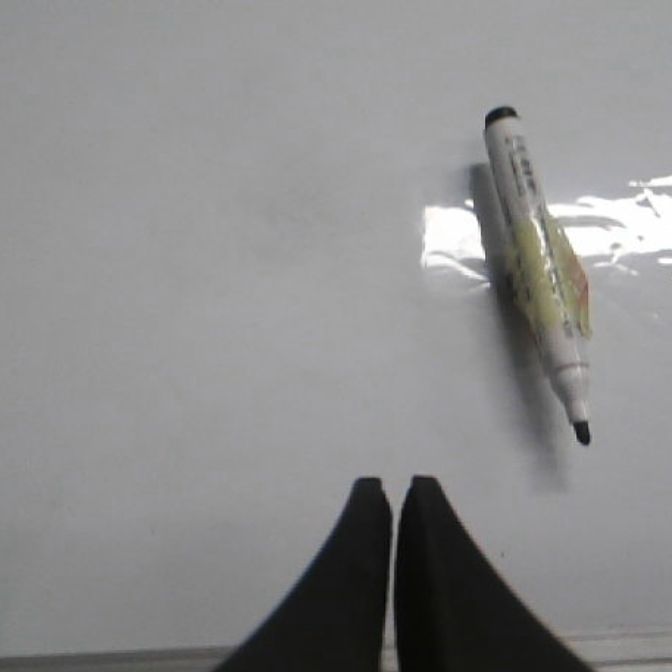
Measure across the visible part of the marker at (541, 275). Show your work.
Actual span ≈ 2.7 cm
Endpoints: (511, 288), (578, 261)
Span in pixels = √((578 − 511)² + (288 − 261)²) = 72 px
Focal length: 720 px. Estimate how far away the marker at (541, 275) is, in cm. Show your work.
Depth = focal length × actual span ÷ span in pixels = 720 × 2.7 ÷ 72 = 27.0 cm
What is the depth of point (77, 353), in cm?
26.5
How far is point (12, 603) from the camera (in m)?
0.236
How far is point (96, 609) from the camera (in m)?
0.236
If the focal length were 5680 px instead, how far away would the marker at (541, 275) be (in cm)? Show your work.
Depth = focal length × actual span ÷ span in pixels = 5680 × 2.7 ÷ 72 = 213.0 cm
